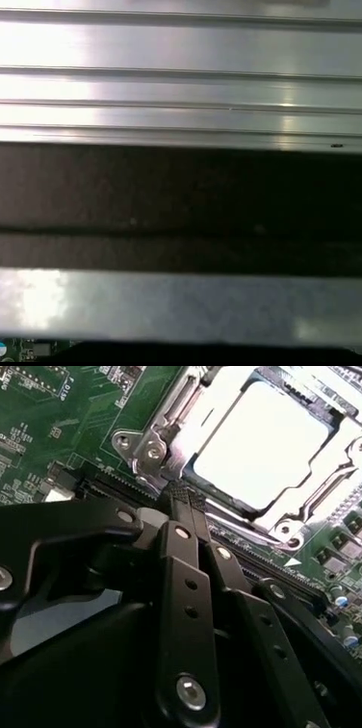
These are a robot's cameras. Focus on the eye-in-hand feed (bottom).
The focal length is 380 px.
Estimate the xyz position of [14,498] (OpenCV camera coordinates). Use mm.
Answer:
(-76, -22, 168)

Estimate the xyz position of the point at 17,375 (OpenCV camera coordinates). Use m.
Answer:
(-0.062, -0.066, 0.138)

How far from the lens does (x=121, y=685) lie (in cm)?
6.8

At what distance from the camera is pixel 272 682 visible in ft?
0.25

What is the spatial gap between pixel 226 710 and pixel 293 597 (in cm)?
5.6

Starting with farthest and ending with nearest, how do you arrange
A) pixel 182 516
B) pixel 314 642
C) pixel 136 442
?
pixel 136 442 → pixel 182 516 → pixel 314 642

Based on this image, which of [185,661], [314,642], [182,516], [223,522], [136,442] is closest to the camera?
[185,661]

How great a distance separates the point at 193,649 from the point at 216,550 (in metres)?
0.06

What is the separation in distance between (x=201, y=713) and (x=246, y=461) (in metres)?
0.11

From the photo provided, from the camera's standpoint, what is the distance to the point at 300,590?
20.3 cm

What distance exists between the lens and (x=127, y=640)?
0.255 feet

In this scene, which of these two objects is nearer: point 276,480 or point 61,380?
point 61,380

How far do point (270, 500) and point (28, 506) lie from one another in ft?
0.35

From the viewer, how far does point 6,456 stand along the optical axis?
0.513 ft

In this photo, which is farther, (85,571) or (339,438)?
(339,438)

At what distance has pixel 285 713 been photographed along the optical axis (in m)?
0.07

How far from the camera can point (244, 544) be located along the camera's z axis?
0.616 feet

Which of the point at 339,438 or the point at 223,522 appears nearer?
the point at 339,438

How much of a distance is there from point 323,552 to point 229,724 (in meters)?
0.14

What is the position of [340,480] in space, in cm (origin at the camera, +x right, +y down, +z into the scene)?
(6.7, -2.8, 16.6)

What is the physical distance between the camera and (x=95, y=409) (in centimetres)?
14.7

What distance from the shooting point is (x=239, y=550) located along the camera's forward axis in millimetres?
188
